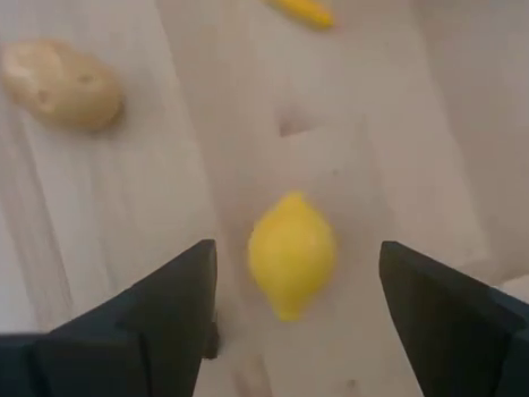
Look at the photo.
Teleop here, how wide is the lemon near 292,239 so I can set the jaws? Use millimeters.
roughly 44 millimeters
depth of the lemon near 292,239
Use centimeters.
Its depth is about 17.0 centimeters.
